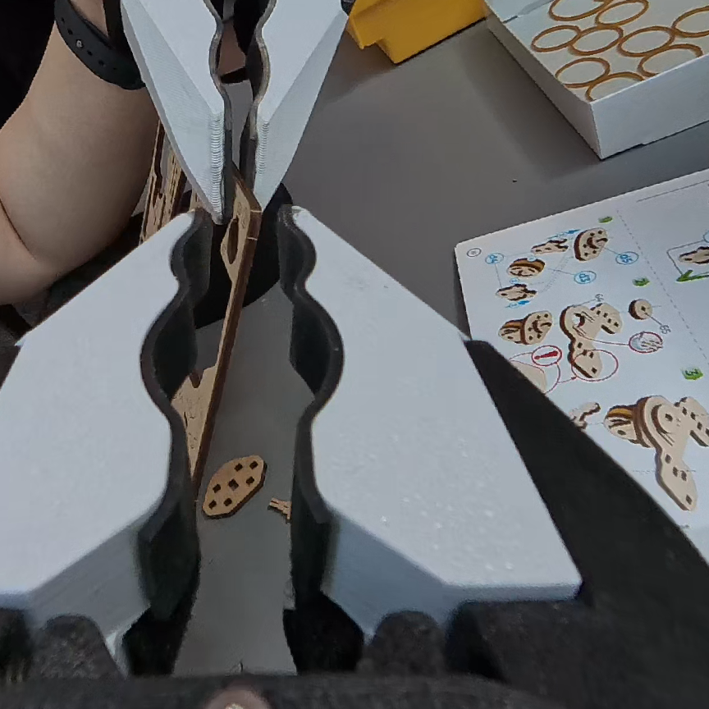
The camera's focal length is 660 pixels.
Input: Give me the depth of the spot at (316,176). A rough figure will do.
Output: approx. 42 centimetres
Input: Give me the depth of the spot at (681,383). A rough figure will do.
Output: approx. 24 centimetres
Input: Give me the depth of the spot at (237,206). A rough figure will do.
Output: approx. 16 centimetres
